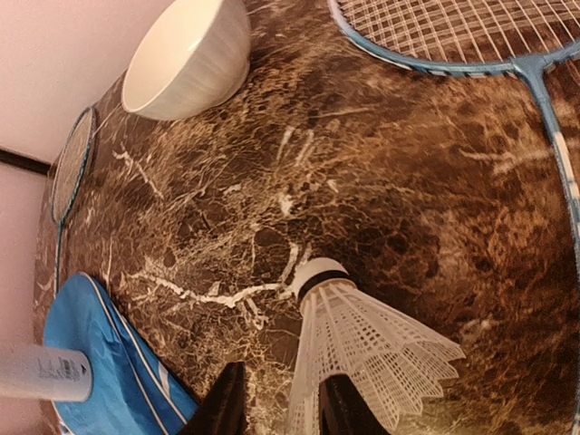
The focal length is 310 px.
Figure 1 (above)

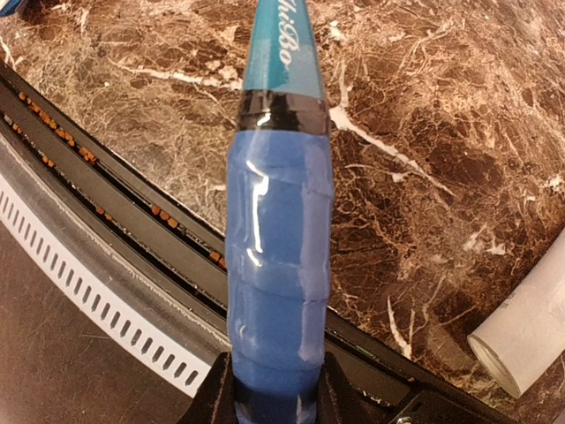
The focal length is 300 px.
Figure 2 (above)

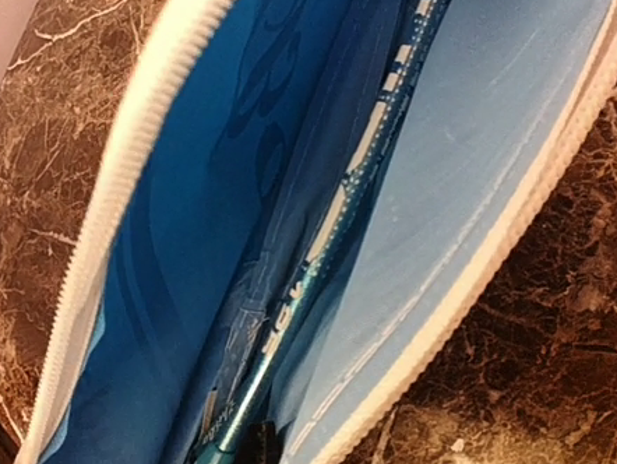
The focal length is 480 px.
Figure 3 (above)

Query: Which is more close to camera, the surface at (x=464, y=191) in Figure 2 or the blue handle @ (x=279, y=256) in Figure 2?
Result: blue handle @ (x=279, y=256) in Figure 2
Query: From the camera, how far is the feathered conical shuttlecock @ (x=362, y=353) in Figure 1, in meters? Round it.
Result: 0.12
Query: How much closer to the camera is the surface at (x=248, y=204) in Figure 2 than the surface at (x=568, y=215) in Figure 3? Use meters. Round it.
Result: 0.10
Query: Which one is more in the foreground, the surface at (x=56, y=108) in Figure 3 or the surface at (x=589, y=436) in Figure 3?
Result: surface at (x=589, y=436) in Figure 3
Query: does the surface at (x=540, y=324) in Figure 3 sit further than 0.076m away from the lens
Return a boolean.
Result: true
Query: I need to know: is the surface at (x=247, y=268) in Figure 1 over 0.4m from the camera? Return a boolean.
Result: false
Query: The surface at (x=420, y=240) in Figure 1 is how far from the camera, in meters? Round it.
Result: 0.13
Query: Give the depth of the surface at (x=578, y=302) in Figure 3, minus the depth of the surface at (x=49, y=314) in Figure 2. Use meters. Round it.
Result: -0.05
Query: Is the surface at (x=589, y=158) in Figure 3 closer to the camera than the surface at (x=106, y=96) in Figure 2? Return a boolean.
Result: true
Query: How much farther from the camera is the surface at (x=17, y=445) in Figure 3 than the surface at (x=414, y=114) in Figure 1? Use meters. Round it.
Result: 0.18
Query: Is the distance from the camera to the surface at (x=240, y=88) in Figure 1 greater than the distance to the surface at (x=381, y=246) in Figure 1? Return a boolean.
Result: true
